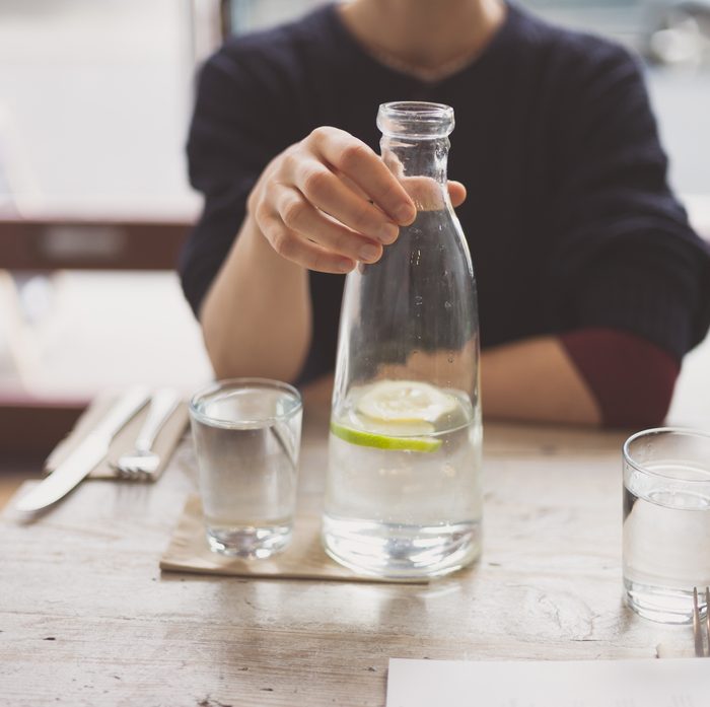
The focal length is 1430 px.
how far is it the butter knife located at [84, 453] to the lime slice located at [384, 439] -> 24.2 centimetres
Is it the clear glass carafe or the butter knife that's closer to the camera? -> The clear glass carafe
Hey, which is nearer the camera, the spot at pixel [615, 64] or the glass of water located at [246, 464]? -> The glass of water located at [246, 464]
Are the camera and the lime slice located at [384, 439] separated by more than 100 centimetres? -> No
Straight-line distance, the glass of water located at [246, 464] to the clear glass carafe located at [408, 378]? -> 10.1 centimetres
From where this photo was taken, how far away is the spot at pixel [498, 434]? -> 97.6 centimetres
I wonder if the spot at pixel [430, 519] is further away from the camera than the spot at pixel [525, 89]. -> No
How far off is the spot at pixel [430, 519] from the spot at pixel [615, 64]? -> 59.6 centimetres
